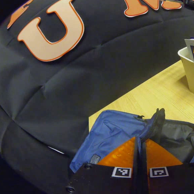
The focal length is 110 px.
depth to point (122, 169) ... 0.065 metres.
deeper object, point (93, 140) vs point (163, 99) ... Point (163, 99).
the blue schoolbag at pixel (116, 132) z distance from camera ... 0.305 metres.
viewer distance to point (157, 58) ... 0.479 metres.
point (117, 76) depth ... 0.534 metres.
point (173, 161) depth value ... 0.061 metres.
